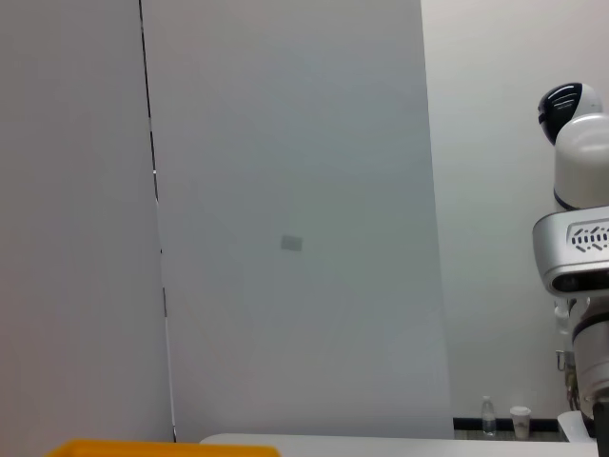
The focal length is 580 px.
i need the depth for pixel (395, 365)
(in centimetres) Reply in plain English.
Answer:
The distance between the lens and pixel (395, 365) is 80.1cm.
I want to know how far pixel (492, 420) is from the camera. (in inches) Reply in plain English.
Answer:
Pixel (492, 420) appears at a camera distance of 110.6in.
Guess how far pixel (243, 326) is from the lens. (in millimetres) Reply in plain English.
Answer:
The z-distance from the camera to pixel (243, 326) is 847mm.
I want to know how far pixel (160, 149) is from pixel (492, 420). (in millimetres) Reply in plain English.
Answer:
The vector from pixel (160, 149) to pixel (492, 420) has a length of 2481mm.
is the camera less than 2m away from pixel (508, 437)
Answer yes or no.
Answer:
no
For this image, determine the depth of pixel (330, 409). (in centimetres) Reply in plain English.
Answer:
Pixel (330, 409) appears at a camera distance of 82.3cm.
